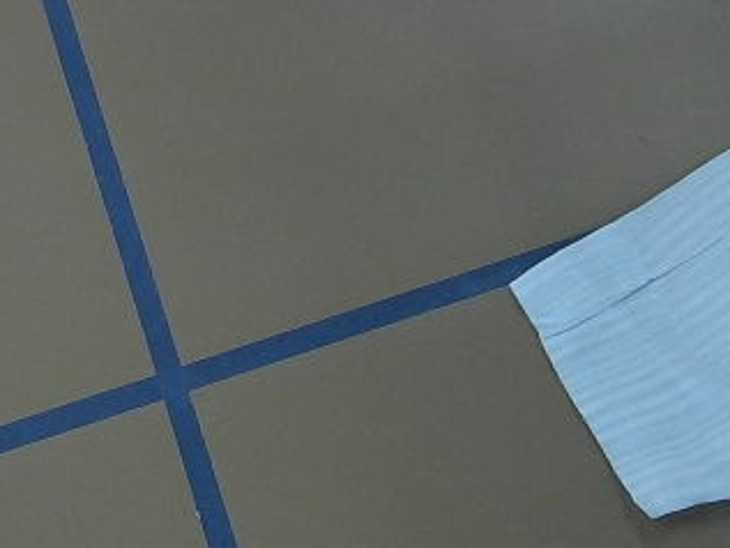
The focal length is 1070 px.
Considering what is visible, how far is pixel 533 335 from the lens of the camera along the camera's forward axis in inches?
16.35

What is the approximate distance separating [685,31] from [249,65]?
178 millimetres

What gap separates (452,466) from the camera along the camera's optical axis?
40.1 centimetres

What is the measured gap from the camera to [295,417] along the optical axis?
1.319 feet

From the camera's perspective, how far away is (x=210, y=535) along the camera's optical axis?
0.39m

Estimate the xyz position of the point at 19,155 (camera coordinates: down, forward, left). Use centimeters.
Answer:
(-4.8, 42.4, 14.0)

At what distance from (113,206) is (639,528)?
0.23 metres

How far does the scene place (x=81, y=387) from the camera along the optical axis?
401 mm

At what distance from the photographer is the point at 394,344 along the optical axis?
1.349 feet

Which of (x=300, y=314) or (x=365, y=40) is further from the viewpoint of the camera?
(x=365, y=40)

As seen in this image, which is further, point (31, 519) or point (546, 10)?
point (546, 10)

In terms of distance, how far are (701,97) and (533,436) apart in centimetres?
15.5

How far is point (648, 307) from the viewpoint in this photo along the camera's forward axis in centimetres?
41.8

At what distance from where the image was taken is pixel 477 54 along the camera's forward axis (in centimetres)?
44.5

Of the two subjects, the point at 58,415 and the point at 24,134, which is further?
the point at 24,134

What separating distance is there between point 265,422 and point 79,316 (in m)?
0.08

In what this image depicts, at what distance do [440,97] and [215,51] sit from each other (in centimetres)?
9.5

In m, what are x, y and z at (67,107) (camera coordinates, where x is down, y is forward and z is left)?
(-0.068, 0.430, 0.121)

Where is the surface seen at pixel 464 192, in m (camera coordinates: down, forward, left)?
(-0.032, 0.429, -0.039)

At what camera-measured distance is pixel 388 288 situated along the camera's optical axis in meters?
0.42

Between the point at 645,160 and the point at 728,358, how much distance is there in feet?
0.27
